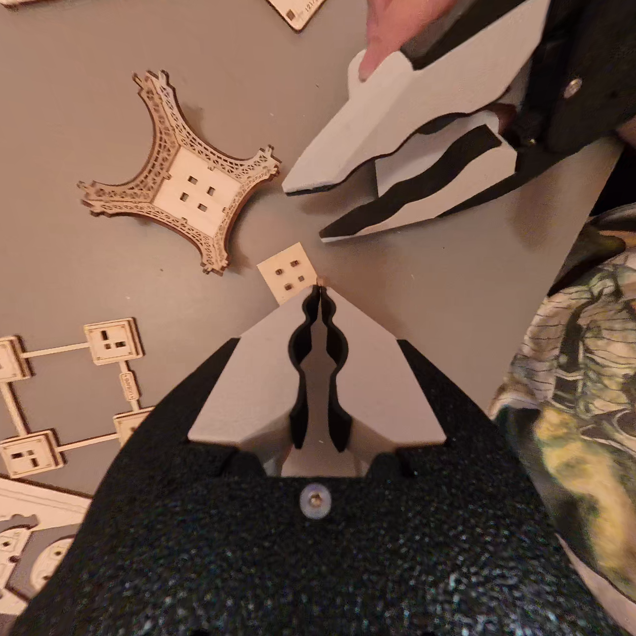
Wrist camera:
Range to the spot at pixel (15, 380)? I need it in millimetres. Relative to the camera, the spot at pixel (15, 380) sits at a depth of 149 mm.
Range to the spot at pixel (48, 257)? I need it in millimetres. Relative to the camera, the spot at pixel (48, 257) sits at a depth of 147 mm.
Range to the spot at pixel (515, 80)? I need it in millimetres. Relative to the camera, the spot at pixel (515, 80) sits at a depth of 129 mm.
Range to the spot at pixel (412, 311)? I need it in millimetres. Relative to the camera, the spot at pixel (412, 311) sits at a depth of 202 mm.
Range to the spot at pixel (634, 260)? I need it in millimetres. Relative to the camera, the spot at pixel (634, 260) sits at a depth of 205 mm.
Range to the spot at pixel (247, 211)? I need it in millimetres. Relative to the camera, the spot at pixel (247, 211) sits at a depth of 166 mm.
